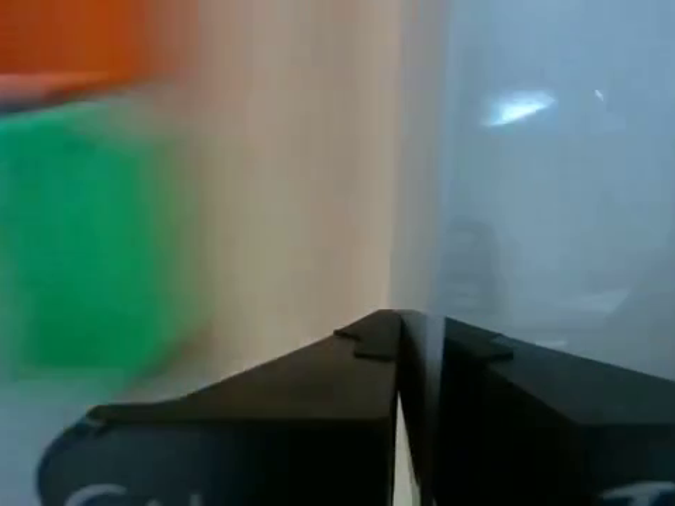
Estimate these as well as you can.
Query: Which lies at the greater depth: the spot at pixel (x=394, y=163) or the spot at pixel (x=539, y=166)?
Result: The spot at pixel (x=394, y=163) lies farther out.
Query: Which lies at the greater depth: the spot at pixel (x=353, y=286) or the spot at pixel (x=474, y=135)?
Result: The spot at pixel (x=353, y=286) lies farther out.
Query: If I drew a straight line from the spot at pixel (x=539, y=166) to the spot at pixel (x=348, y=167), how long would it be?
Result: That's roughly 10 cm.
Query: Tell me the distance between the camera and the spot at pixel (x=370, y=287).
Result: Its depth is about 27 cm.
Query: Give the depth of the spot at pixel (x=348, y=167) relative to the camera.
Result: I'd estimate 26 cm.
